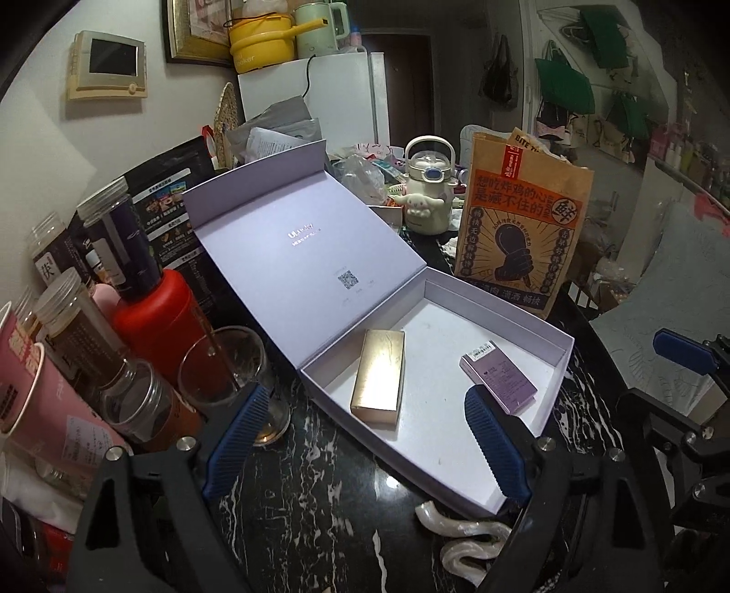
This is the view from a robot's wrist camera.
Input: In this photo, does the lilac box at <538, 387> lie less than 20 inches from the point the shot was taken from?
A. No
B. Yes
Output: B. Yes
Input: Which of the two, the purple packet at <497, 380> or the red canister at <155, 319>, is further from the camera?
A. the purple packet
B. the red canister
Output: A. the purple packet
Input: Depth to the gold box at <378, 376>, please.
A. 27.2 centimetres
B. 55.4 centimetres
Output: A. 27.2 centimetres
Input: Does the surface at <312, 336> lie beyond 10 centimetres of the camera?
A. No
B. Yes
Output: B. Yes
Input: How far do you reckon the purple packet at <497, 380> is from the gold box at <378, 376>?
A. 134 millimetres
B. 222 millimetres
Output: A. 134 millimetres
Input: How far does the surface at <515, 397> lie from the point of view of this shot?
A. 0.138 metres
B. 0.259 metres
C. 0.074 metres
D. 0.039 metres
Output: B. 0.259 metres
